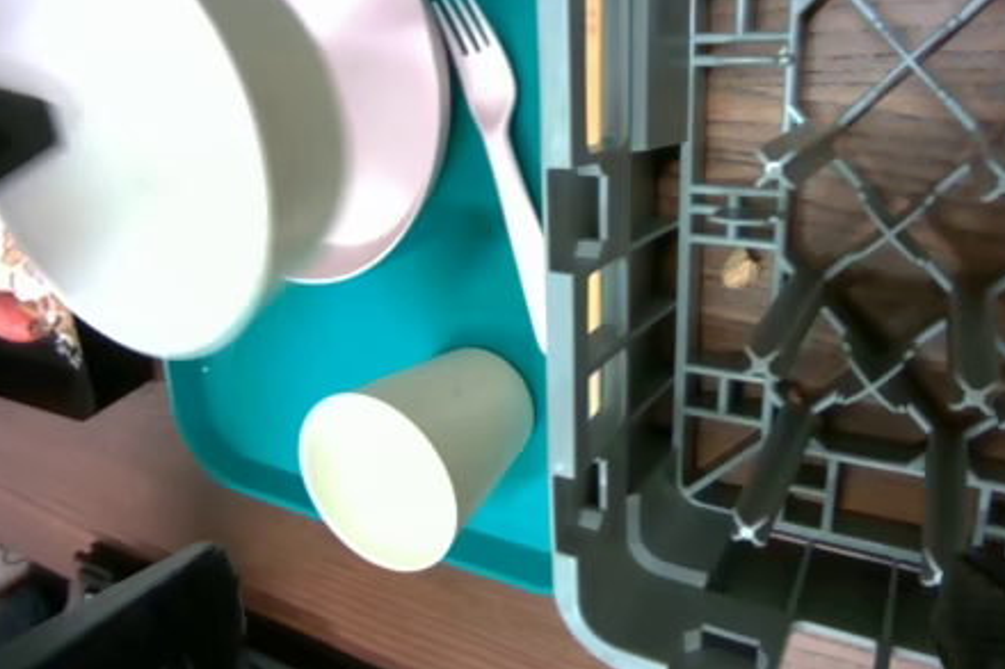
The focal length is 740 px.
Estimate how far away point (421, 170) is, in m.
0.323
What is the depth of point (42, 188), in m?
0.223
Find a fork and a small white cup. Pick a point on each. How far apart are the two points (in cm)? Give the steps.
Fork: pixel (483, 62), depth ≈ 30.2 cm
Small white cup: pixel (409, 444), depth ≈ 27.6 cm
Difference across the image ≈ 15.3 cm
Depth difference = 30.2 - 27.6 = 2.6 cm
Straight-line distance = sqrt(difference across the image^2 + depth difference^2) = sqrt(15.3^2 + 2.6^2) = 15.5 cm
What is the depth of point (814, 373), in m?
0.288
